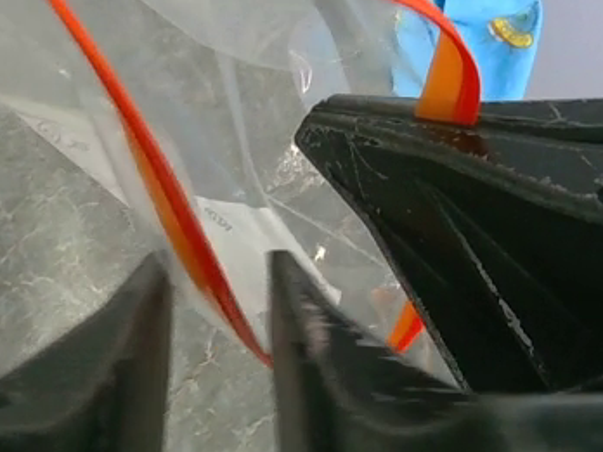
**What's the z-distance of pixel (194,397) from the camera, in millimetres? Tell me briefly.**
From where the picture was taken, pixel (194,397) is about 319 millimetres away.

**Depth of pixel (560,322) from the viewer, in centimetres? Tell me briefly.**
Along the camera's viewing axis, pixel (560,322) is 13.7 centimetres out.

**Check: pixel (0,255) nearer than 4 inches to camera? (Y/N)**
N.

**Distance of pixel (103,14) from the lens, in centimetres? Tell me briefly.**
The range from the camera to pixel (103,14) is 30.6 centimetres.

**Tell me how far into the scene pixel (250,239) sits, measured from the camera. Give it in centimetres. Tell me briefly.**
The estimated depth of pixel (250,239) from the camera is 36.1 centimetres.

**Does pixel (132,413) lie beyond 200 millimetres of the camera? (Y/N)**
N.

